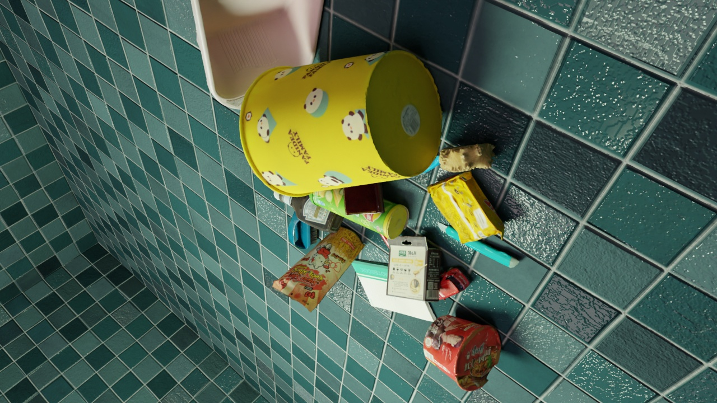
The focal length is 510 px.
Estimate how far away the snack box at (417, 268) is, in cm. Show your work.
Opposite edges: (415, 236), (415, 299)
True size ≈ 12.9 cm
Size in the image = 299 − 236 = 63 px
Depth = focal length × true size / size in the image = 510 × 12.9 / 63 = 104.4 cm
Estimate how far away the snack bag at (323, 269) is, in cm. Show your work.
Opposite edges: (290, 297), (355, 233)
True size ≈ 21.0 cm
Size in the image = √((355 − 290)² + (297 − 233)²) = 91 px
Depth = focal length × true size / size in the image = 510 × 21.0 / 91 = 117.7 cm
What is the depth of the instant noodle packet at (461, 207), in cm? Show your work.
Opposite edges: (461, 173), (502, 238)
True size ≈ 13.1 cm
Size in the image = √((502 − 461)² + (238 − 173)²) = 77 px
Depth = focal length × true size / size in the image = 510 × 13.1 / 77 = 86.8 cm
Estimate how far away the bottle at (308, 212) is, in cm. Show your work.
Opposite edges: (274, 192), (336, 231)
True size ≈ 16.9 cm
Size in the image = √((336 − 274)² + (231 − 192)²) = 73 px
Depth = focal length × true size / size in the image = 510 × 16.9 / 73 = 118.1 cm
